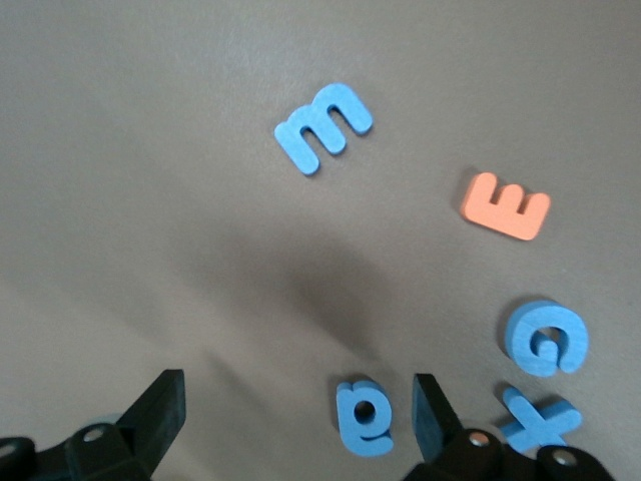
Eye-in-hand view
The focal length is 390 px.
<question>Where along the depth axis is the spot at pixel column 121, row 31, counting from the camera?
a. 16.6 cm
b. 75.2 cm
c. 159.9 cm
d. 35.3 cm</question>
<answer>a.</answer>
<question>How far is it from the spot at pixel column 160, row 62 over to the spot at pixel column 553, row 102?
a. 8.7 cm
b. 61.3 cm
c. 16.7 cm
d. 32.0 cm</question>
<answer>c.</answer>
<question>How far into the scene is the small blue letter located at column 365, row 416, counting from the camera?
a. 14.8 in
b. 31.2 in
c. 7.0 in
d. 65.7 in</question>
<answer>c.</answer>
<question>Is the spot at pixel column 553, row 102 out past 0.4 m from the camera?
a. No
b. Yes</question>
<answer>a.</answer>
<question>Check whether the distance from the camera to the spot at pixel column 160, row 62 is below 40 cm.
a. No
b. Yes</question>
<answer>b.</answer>
